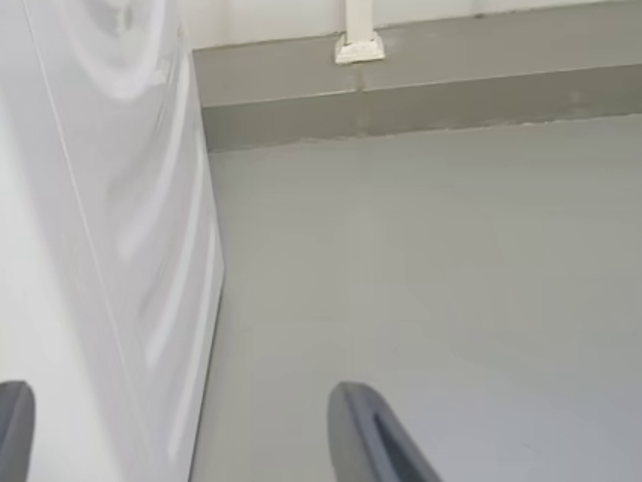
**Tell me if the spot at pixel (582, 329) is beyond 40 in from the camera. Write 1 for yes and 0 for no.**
0

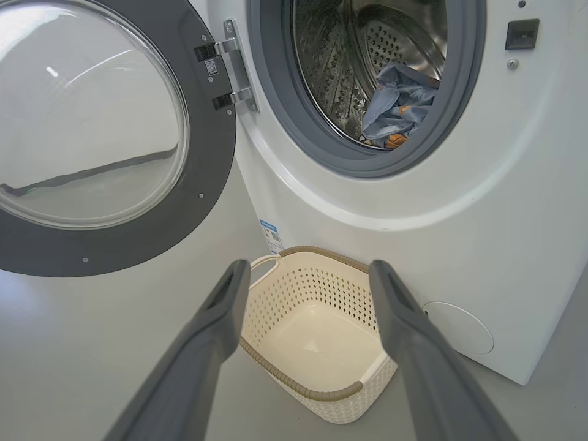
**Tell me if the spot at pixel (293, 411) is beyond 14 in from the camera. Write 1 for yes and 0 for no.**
1

